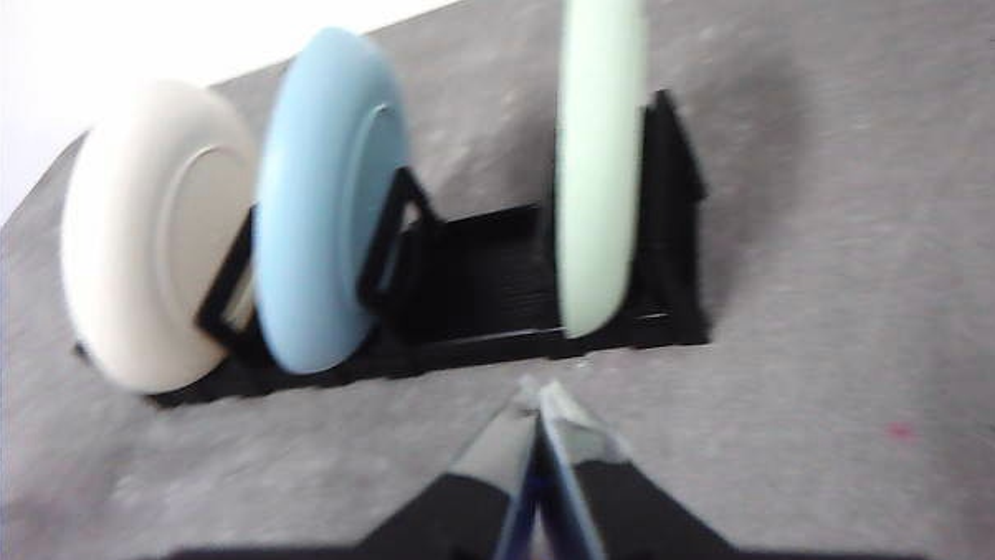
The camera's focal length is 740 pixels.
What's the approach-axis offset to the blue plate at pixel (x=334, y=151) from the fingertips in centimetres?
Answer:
23.2
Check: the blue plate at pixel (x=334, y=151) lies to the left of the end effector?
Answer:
Yes
